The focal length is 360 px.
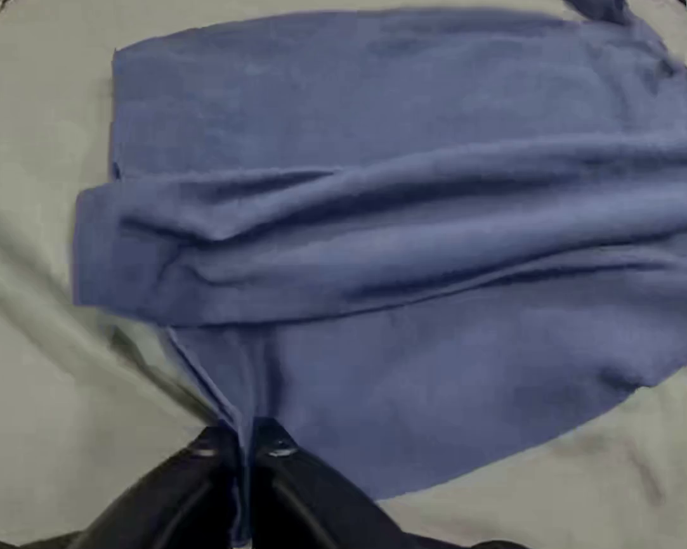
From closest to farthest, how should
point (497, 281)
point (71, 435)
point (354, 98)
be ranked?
point (71, 435) → point (497, 281) → point (354, 98)

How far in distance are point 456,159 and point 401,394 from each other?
0.092m

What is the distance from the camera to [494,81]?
0.616 ft

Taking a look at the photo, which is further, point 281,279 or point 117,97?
point 117,97

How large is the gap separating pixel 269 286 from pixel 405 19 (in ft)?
0.652

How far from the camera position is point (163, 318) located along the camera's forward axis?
4.32 inches

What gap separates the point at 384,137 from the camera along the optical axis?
0.151 meters

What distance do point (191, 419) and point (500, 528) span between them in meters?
0.118

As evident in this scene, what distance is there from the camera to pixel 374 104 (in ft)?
0.529

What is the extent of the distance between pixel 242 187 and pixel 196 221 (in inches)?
0.83

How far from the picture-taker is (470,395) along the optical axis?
4.74 inches

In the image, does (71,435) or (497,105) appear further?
(497,105)

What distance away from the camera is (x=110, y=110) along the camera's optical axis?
5.99 inches

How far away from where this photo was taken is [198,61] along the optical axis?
15.7cm

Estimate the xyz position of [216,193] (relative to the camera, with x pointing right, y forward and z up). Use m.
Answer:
(-0.044, 0.119, 0.029)

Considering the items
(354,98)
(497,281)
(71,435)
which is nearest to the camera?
(71,435)

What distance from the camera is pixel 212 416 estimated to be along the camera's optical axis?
0.102 meters

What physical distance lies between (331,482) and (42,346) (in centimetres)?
11.6

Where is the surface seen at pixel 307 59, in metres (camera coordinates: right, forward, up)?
(-0.013, 0.170, 0.113)

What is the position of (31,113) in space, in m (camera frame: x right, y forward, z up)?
(-0.184, 0.148, 0.103)

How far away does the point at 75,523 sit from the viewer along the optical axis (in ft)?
0.267

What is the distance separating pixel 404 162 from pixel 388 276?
0.045 metres

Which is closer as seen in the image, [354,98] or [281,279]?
[281,279]
